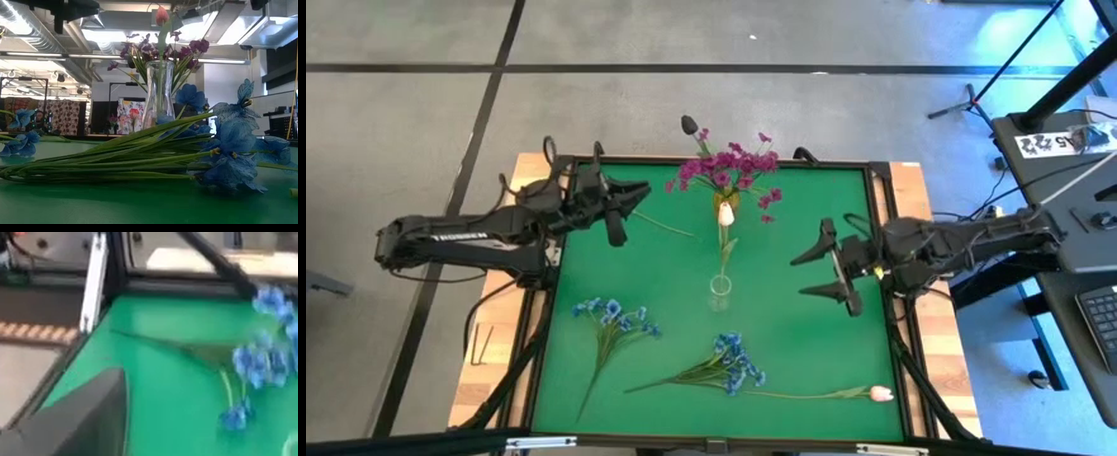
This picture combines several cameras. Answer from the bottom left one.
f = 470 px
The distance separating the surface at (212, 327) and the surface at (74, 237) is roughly 268cm.
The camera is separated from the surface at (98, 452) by 8cm.
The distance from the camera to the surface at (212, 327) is 68cm.
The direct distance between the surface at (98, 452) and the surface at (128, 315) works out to 65cm.
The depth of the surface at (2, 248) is 85cm.
